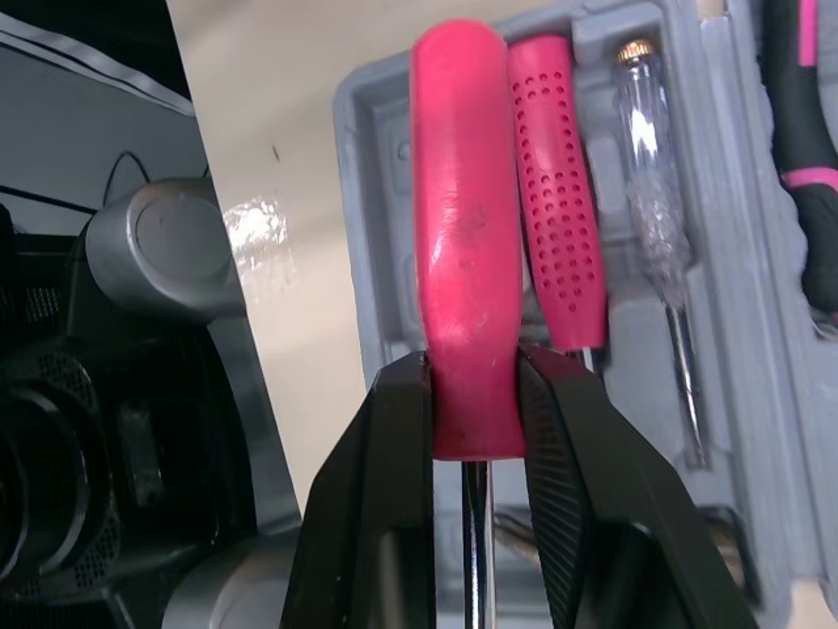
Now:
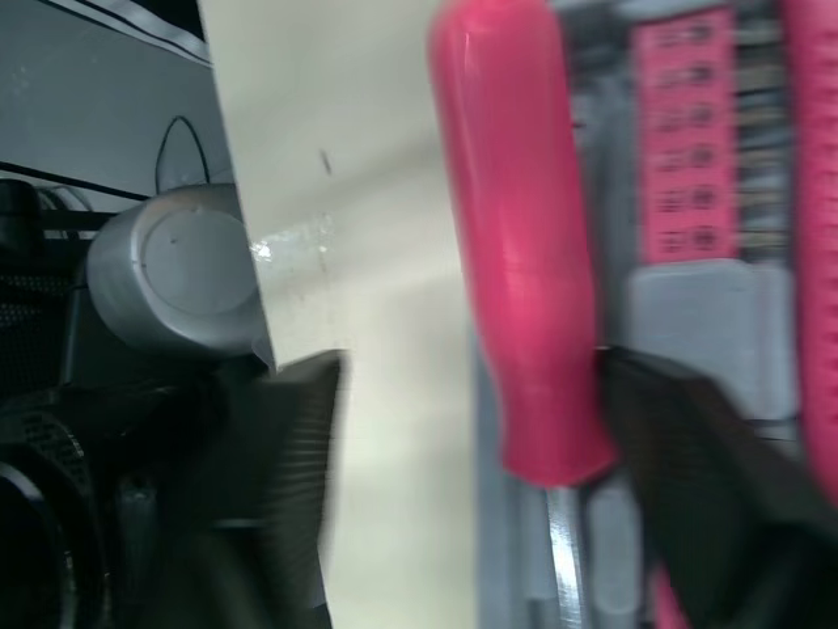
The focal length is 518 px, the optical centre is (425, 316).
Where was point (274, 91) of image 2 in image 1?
[224, 115]
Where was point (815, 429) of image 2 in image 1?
[540, 287]
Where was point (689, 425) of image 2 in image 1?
on the gripper
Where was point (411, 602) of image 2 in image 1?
hidden
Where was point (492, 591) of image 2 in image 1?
hidden
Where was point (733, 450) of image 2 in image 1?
on the gripper
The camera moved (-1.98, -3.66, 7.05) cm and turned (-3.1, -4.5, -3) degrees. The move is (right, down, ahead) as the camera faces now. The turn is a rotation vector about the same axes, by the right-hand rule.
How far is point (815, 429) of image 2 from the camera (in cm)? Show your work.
Match in image 1: (540, 287)
Lens distortion: small
With the camera's turn undone = (540, 287) rotated by (3.1, 4.5, 3) degrees = (586, 265)
Parallax in x = 586 - 815 = -229 px
Pixels from centre = 586 - 425 = 161 px
Depth = (focal length × move right - pixels from centre × move ahead) / parallax = (518 × (-1.98) - 161 × 7.05) / (-229) = (-1025.64 - 1135.05) / (-229) = -2160.69 / (-229) = 9.4 cm
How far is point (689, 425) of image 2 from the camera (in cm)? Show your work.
Match in image 1: it moves with the camera, so can't triangulate
Estimated depth ≈ 7.5 cm
